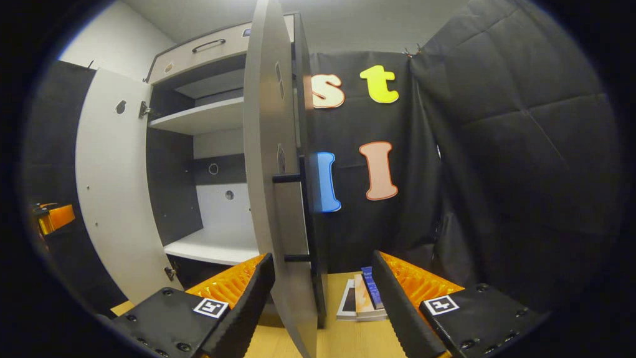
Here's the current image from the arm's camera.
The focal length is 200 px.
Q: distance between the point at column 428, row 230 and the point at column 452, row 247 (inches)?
6.7
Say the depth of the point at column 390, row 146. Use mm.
938
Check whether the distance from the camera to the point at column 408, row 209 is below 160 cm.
yes
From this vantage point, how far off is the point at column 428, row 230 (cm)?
87.9
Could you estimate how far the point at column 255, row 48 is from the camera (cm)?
14.8
